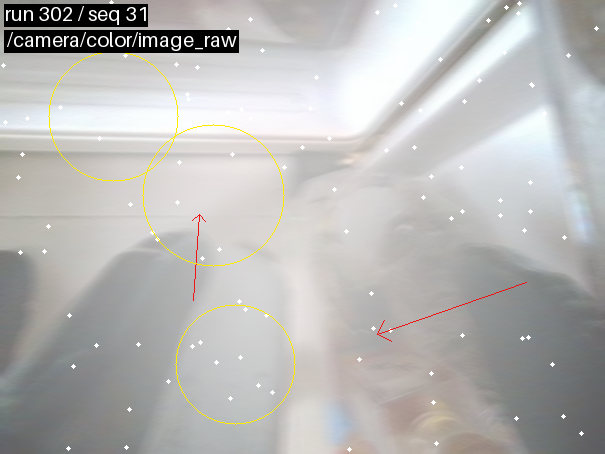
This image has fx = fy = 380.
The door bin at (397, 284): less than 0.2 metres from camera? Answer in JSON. {"estimate": false}
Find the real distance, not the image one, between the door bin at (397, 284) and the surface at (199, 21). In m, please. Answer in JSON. {"estimate_m": 0.380}
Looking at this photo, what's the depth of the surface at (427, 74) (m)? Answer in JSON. {"estimate_m": 0.359}
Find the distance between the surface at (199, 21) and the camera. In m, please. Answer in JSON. {"estimate_m": 0.457}
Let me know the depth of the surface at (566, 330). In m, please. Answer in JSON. {"estimate_m": 0.063}
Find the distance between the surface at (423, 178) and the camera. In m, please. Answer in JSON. {"estimate_m": 0.387}
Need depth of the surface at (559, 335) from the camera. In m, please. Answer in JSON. {"estimate_m": 0.064}
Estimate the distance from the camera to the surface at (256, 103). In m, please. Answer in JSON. {"estimate_m": 0.483}
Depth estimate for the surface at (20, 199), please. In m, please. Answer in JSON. {"estimate_m": 0.521}
